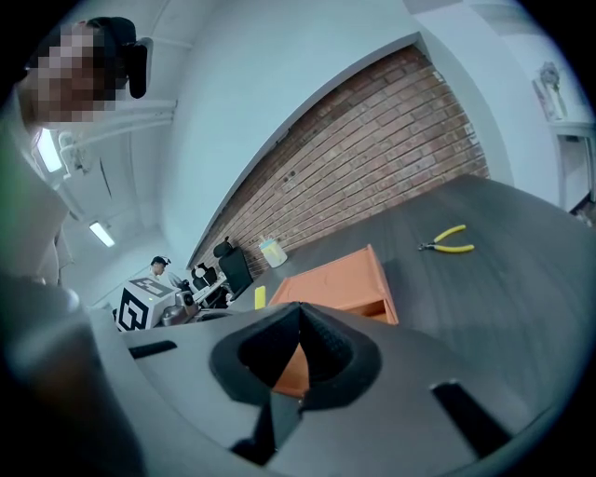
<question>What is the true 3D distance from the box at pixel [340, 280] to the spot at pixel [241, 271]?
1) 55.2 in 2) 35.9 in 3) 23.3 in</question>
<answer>1) 55.2 in</answer>
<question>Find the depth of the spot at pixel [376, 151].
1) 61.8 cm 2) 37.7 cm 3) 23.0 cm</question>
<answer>1) 61.8 cm</answer>
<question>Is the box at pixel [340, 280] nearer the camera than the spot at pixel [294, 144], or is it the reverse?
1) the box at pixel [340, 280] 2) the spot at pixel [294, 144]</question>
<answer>1) the box at pixel [340, 280]</answer>
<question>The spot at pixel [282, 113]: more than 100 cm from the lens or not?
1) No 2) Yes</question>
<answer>1) No</answer>
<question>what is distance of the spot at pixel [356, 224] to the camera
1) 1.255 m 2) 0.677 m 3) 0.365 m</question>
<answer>2) 0.677 m</answer>
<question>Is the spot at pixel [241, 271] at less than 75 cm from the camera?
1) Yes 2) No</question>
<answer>2) No</answer>
